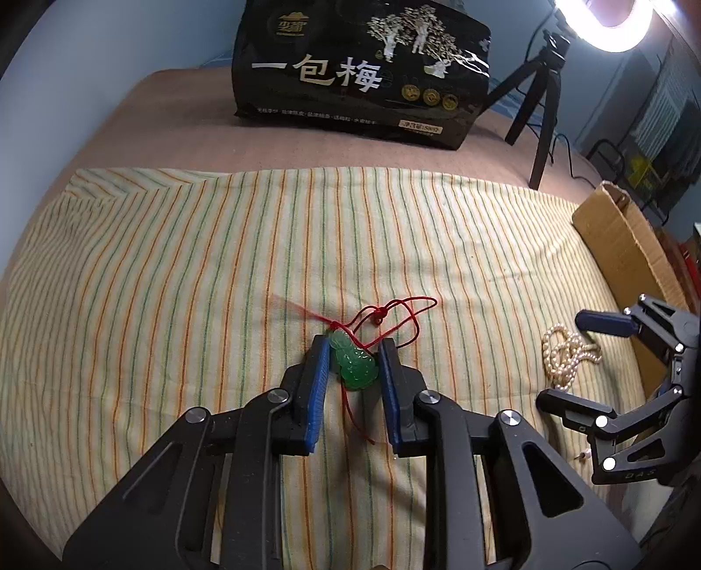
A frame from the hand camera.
Input: Which side of the green jade pendant is the striped cloth at (149,283) on in the image, left or right?
Output: Left.
Input: Estimate the width of the green jade pendant: is it above 3 cm? Write 1 for yes and 0 for no.
Output: 0
